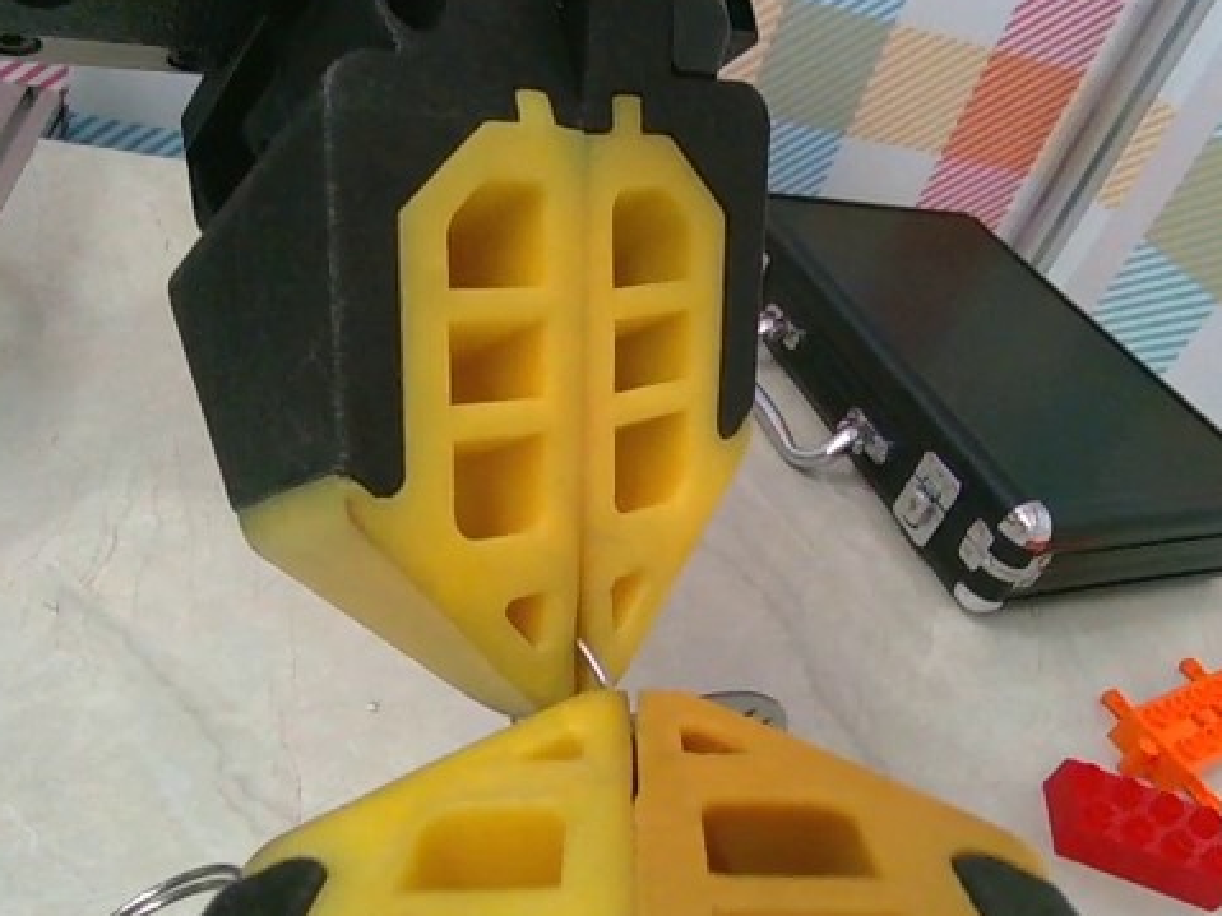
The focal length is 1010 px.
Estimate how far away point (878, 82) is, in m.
0.73
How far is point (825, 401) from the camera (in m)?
0.55
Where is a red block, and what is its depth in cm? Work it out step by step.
Pixel: (1144, 833)
Edge pixels: (1126, 880), (1159, 791)
Apparent size = √((1159 − 1126)² + (880 − 791)²) = 95 px
Actual size ≈ 3.6 cm
Depth = focal length × actual size ÷ apparent size = 1010 × 3.6 ÷ 95 = 38.3 cm
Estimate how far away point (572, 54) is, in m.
0.10
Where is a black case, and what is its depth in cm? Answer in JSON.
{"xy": [1047, 468], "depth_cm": 46.5}
